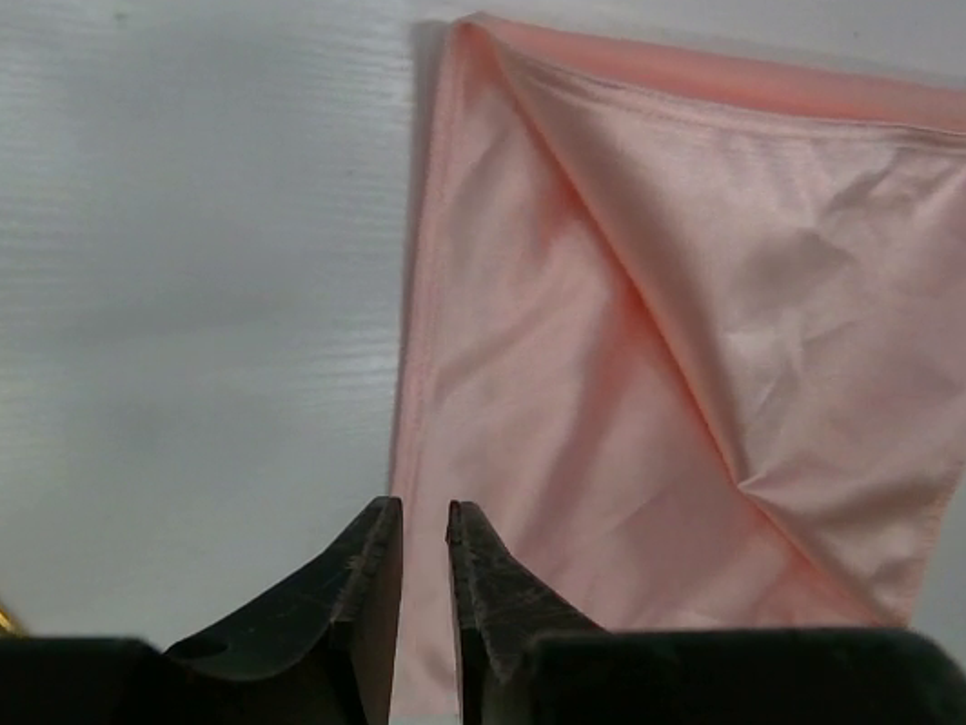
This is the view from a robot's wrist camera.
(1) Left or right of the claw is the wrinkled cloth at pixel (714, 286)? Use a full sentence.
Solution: To reach the wrinkled cloth at pixel (714, 286), the hand has to go right.
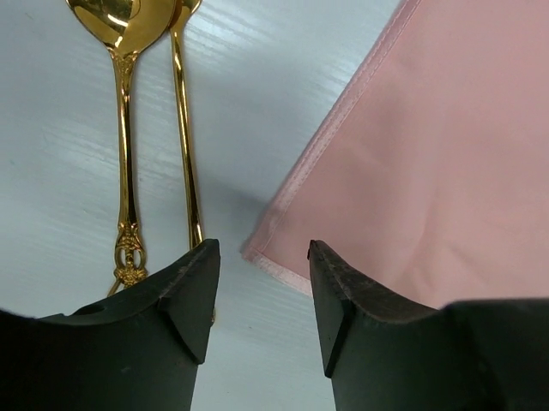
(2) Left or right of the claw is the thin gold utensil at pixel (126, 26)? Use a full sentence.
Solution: To reach the thin gold utensil at pixel (126, 26), the hand has to go left.
